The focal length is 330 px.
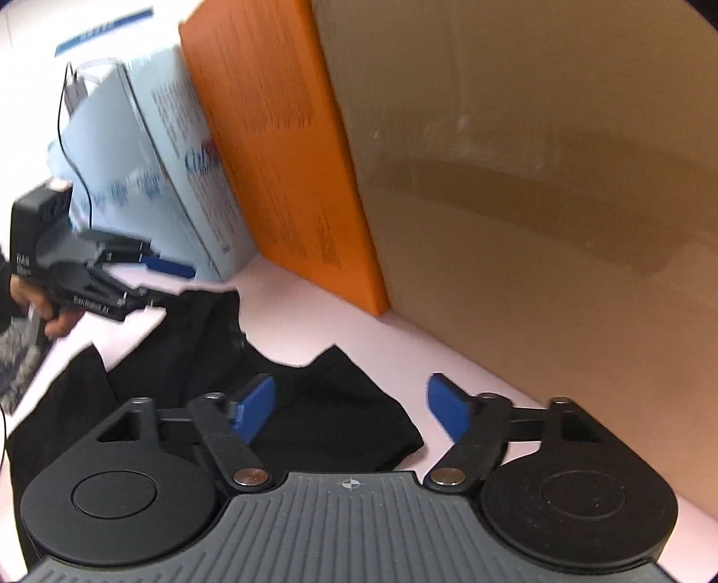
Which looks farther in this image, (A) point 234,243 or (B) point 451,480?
(A) point 234,243

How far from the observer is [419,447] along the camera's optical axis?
0.176 metres

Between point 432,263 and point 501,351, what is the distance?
6.8 centimetres

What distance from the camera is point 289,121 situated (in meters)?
0.201

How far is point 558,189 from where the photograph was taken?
0.102 meters

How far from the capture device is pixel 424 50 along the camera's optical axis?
0.108m

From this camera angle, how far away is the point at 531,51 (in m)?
0.076

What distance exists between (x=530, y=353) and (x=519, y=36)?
154 millimetres

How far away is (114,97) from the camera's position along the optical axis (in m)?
0.218

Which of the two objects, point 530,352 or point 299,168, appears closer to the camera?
point 530,352

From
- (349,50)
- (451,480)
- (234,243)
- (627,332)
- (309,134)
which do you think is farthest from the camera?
(234,243)

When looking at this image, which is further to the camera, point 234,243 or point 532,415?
point 234,243

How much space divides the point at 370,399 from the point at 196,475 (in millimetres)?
157

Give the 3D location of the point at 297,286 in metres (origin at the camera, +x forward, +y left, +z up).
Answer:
(0.329, 0.049, 0.012)

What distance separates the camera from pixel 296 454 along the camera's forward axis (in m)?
0.187

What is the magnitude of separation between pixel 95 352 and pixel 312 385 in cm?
29.7

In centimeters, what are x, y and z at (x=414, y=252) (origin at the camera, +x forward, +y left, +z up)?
(19.9, -4.1, 2.8)

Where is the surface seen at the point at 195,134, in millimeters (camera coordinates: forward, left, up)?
(272, 147, 158)

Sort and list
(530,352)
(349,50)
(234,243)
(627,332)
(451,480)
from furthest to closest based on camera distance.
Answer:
(234,243) > (530,352) > (349,50) > (627,332) > (451,480)

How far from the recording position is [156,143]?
24.7cm

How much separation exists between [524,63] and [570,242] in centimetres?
7.1

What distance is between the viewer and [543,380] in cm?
16.4

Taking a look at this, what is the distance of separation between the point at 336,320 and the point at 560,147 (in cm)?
21.7
